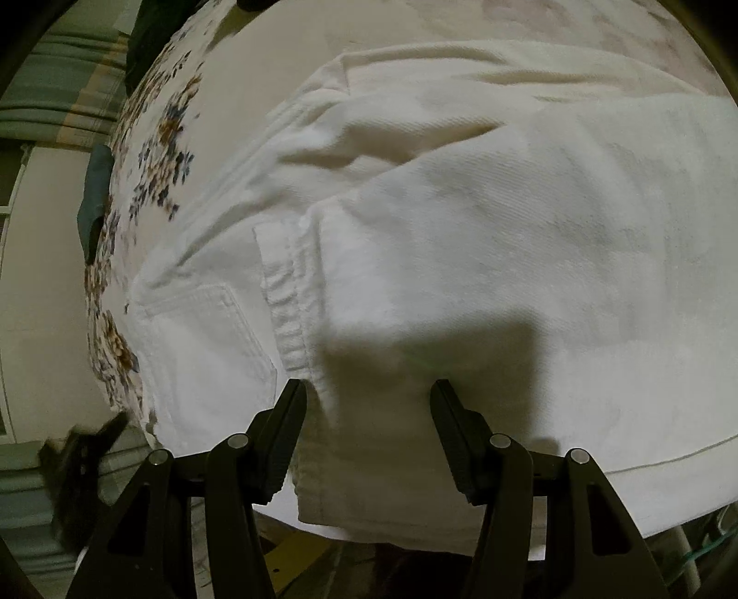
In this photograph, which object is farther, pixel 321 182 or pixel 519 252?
pixel 321 182

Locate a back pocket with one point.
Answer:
[207,341]

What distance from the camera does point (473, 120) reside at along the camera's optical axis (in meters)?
0.089

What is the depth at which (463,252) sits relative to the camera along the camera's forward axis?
0.333 feet

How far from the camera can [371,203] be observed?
0.113m

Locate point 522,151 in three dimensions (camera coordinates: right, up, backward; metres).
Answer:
(0.059, 0.059, -0.081)

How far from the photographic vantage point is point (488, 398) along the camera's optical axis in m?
0.104

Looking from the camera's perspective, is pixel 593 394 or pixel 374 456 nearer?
pixel 593 394

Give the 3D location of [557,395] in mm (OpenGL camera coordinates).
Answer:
(78, -33, -90)

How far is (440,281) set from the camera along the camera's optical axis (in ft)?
0.350

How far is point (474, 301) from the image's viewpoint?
101 millimetres

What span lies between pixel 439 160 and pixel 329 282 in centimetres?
6.8

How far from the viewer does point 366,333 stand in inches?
4.60

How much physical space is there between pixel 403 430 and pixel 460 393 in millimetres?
30

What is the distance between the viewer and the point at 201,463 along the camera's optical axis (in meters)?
0.068

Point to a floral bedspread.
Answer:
[258, 83]

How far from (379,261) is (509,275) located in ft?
0.171

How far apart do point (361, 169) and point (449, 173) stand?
42mm
